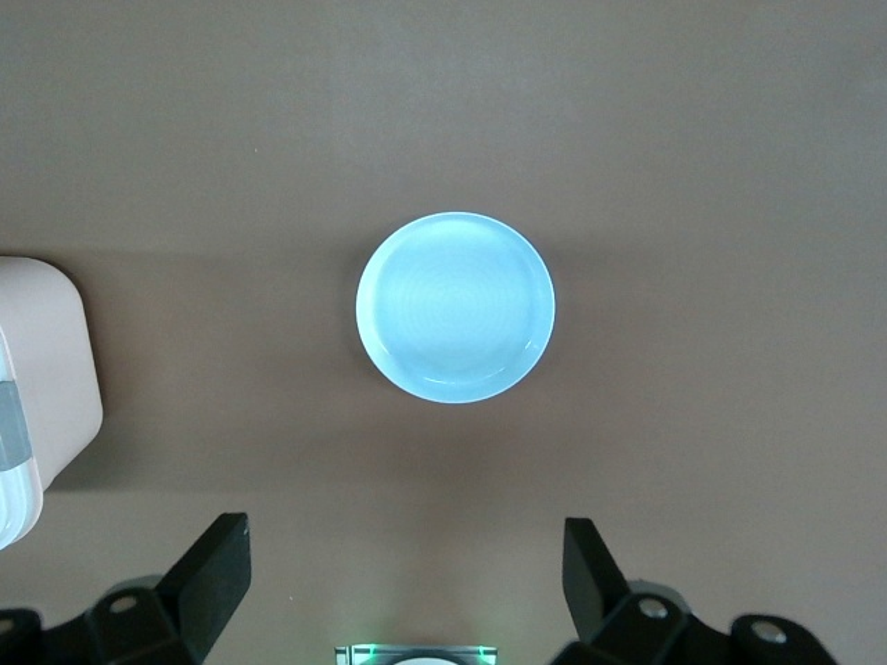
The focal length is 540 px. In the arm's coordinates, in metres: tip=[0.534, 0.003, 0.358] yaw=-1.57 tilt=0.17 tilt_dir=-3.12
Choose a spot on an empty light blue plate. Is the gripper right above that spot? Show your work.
Empty light blue plate: at (455, 306)
Going straight down, the gripper lands at: (429, 290)
Error right in the image ≈ 0.024 m
Error up in the image ≈ -0.017 m
Image right, in the arm's axes = (cos(yaw), sin(yaw)) = (cos(-1.57), sin(-1.57)) = (0.001, -1.000)
Image up, in the arm's axes = (-sin(yaw), cos(yaw)) = (1.000, 0.001)
Move = error right × image right + error up × image up = 0.024 × (0.001, -1.000) + (-0.017) × (1.000, 0.001) = (-0.017, -0.024) m
Target = tip + move = (0.534, 0.003) + (-0.017, -0.024) = (0.517, -0.021) m
Distance to move = √((-0.017)² + (-0.024)²) = 0.029 m
Lined up (within 0.02 m)? 0.029 ≥ 0.02, so no
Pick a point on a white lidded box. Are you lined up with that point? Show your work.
White lidded box: at (33, 387)
Going straight down, the gripper lands at: (429, 290)
Error right in the image ≈ -0.304 m
Error up in the image ≈ -0.049 m
Image right, in the arm's axes = (cos(yaw), sin(yaw)) = (cos(-1.57), sin(-1.57)) = (0.001, -1.000)
Image up, in the arm's axes = (-sin(yaw), cos(yaw)) = (1.000, 0.001)
Move = error right × image right + error up × image up = -0.304 × (0.001, -1.000) + (-0.049) × (1.000, 0.001) = (-0.049, 0.304) m
Target = tip + move = (0.534, 0.003) + (-0.049, 0.304) = (0.485, 0.307) m
Distance to move = √((-0.049)² + 0.304²) = 0.308 m
Lined up (within 0.02 m)? 0.308 ≥ 0.02, so no
